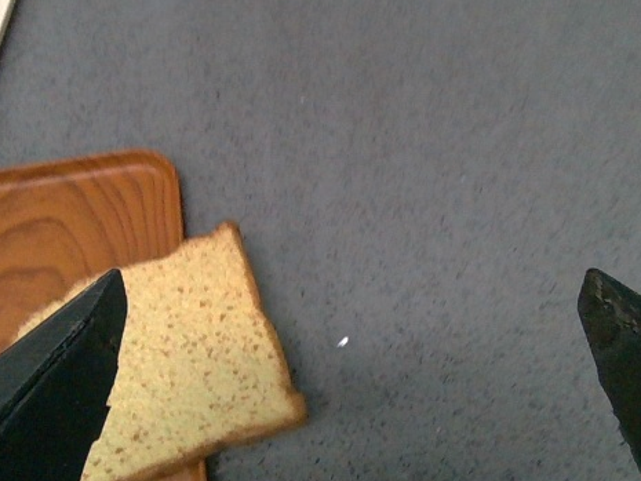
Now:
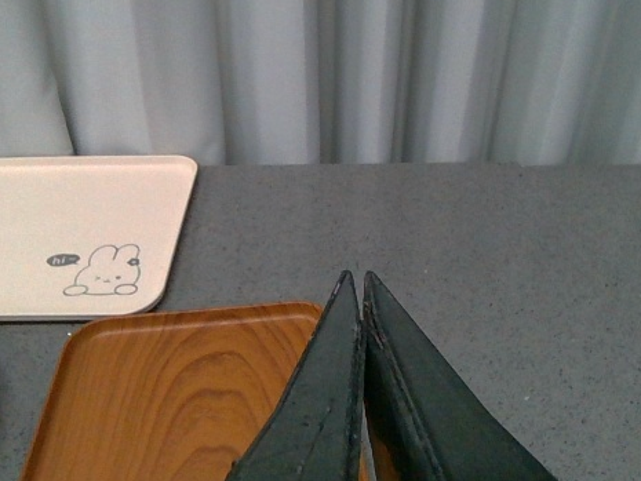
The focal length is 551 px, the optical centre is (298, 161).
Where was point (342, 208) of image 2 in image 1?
[209, 20]
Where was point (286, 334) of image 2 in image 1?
[119, 190]
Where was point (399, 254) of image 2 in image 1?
[271, 78]
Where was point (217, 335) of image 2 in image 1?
[32, 198]
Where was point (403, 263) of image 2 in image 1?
[275, 91]
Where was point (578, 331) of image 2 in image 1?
[470, 167]
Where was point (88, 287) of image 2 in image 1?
out of view
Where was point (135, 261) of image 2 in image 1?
out of view
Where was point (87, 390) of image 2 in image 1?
out of view
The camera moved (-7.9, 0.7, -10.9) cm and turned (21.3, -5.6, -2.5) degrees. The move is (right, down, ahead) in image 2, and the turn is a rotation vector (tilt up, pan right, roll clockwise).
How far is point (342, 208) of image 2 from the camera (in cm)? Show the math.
In image 1: (209, 20)
Lens distortion: small
With the camera's turn undone = (209, 20) rotated by (-21.3, 5.6, 2.5) degrees = (267, 226)
Parallax in x = 267 - 342 = -75 px
Pixels from centre = 267 - 298 = -31 px
Depth = (focal length * move right - pixels from centre * move ahead) / parallax = (551 * (-7.9) - (-31) * (-10.9)) / (-75) = (-4352.9 - 337.9) / (-75) = -4690.8 / (-75) = 62.5 cm
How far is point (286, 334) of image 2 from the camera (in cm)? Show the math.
In image 1: (119, 190)
Lens distortion: small
With the camera's turn undone = (119, 190) rotated by (-21.3, 5.6, 2.5) degrees = (158, 398)
Parallax in x = 158 - 286 = -128 px
Pixels from centre = 158 - 298 = -140 px
Depth = (focal length * move right - pixels from centre * move ahead) / parallax = (551 * (-7.9) - (-140) * (-10.9)) / (-128) = (-4352.9 - 1526) / (-128) = -5878.9 / (-128) = 45.9 cm
